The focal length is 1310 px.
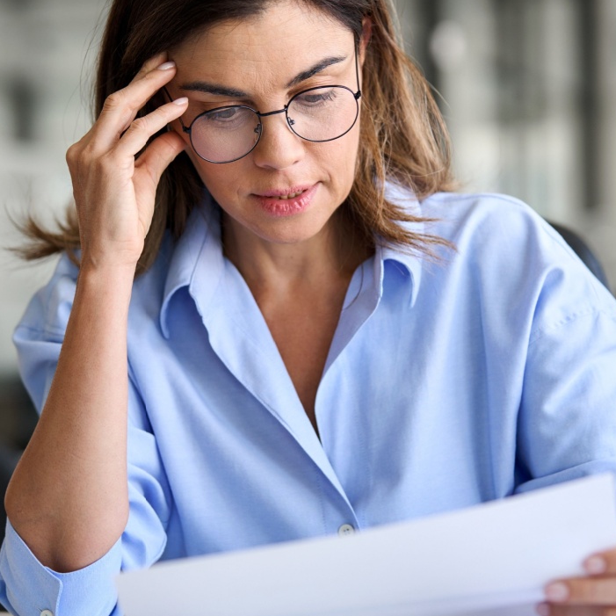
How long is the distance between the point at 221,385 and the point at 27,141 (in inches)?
107

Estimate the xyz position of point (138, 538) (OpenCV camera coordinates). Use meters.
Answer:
(-0.17, 0.23, 1.30)

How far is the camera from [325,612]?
875 mm

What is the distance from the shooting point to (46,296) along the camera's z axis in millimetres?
1438

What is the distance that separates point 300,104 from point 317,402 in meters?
0.30

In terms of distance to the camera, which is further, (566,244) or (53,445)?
(566,244)

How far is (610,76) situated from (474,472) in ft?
21.0

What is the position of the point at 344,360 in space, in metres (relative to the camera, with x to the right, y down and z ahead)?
(0.04, 0.05, 1.35)

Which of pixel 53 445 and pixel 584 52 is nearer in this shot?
pixel 53 445

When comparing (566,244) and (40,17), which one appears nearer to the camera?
(566,244)

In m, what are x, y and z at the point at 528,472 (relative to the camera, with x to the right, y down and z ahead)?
(0.22, 0.17, 1.34)

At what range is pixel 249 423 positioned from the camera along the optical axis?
135 centimetres

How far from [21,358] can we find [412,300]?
0.43m

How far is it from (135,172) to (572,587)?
68 centimetres

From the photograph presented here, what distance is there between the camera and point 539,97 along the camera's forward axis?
7.44 meters

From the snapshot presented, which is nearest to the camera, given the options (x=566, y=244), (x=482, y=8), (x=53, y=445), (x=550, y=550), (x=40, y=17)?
(x=550, y=550)

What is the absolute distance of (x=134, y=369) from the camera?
1.38m

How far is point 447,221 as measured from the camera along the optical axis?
4.65 ft

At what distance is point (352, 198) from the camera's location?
1451 millimetres

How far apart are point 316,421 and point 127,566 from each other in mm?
236

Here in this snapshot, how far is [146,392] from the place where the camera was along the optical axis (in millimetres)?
1362

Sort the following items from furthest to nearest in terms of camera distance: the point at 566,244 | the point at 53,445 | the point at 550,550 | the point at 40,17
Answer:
the point at 40,17
the point at 566,244
the point at 53,445
the point at 550,550

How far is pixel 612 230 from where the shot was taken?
741 cm
